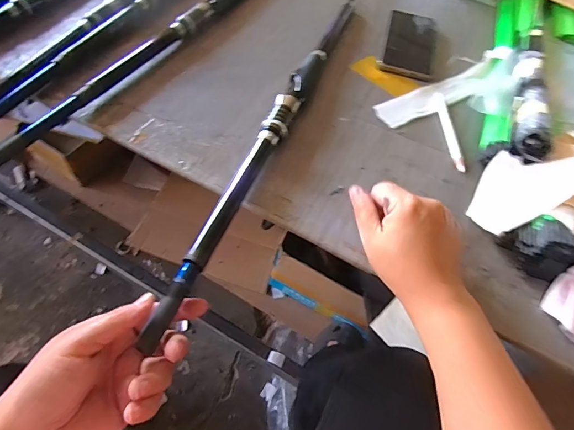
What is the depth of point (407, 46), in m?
0.560
